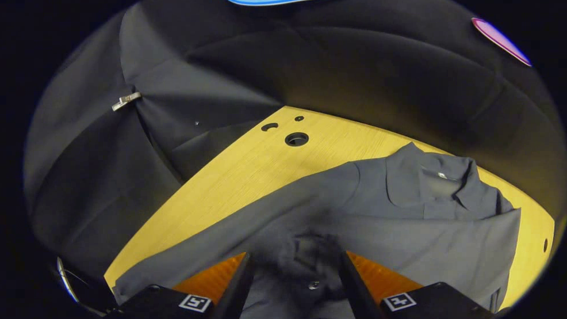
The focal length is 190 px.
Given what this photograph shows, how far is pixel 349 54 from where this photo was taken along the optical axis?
26.3cm

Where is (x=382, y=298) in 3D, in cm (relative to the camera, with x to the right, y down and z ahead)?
(4.5, 7.0, 5.1)

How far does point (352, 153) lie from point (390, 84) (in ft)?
0.570

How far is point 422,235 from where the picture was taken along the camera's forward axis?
18.1 cm

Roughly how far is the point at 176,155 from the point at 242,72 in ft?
1.913

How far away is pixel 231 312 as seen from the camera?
0.176ft

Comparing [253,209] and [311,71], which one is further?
[311,71]

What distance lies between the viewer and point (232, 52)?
0.404 meters

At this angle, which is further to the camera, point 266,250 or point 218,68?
point 218,68

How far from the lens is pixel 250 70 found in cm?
45.1

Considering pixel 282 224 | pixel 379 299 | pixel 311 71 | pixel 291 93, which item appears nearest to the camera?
pixel 379 299

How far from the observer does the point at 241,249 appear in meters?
0.231

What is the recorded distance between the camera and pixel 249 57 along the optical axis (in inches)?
15.69

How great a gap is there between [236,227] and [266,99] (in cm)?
44.9

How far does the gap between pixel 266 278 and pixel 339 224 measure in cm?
12.4

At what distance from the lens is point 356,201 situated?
0.253m

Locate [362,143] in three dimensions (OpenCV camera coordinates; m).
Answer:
(0.168, -0.043, 0.368)

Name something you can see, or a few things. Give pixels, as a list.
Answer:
- yellow counter [245, 174]
